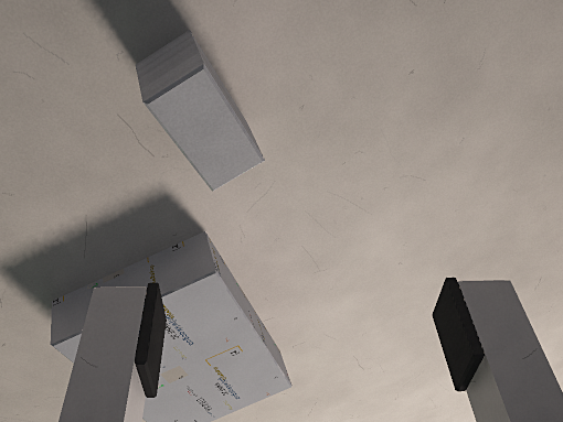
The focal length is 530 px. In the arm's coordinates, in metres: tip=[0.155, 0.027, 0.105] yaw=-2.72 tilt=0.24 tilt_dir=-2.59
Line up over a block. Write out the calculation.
Block: at (198, 111)
Where the gripper would land: (227, 123)
Offset right in the image: about -0.010 m
Offset up in the image: about 0.005 m
Image right, in the arm's axes = (cos(yaw), sin(yaw)) = (cos(-2.72), sin(-2.72)) = (-0.912, -0.409)
Image up, in the arm's axes = (-sin(yaw), cos(yaw)) = (0.409, -0.912)
Move = offset right * image right + offset up * image up = -0.010 * (-0.912, -0.409) + 0.005 * (0.409, -0.912) = (0.011, 0.000) m
New position = tip + move = (0.155, 0.027) + (0.011, 0.000) = (0.166, 0.027) m
Distance to move = sqrt(0.011^2 + 0.000^2) = 0.011 m
Lined up to begin with (within 0.02 m)? 0.011 < 0.02, so yes
